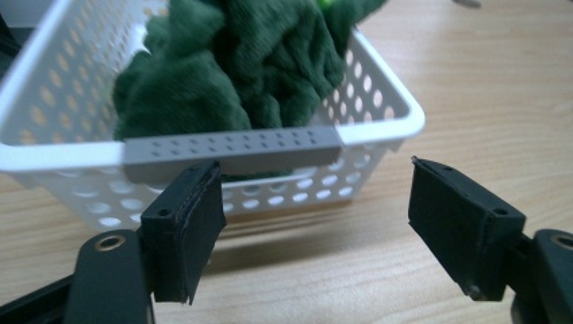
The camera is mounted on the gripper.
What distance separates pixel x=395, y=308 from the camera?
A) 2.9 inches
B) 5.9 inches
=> B
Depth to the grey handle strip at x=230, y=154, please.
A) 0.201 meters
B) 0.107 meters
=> B
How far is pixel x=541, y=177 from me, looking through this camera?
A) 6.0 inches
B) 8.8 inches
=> B
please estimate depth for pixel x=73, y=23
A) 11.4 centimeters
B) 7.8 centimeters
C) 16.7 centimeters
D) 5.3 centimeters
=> C
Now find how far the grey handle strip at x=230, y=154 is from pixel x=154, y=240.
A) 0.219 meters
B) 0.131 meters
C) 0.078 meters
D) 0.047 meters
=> D
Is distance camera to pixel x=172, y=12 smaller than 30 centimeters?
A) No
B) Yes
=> B
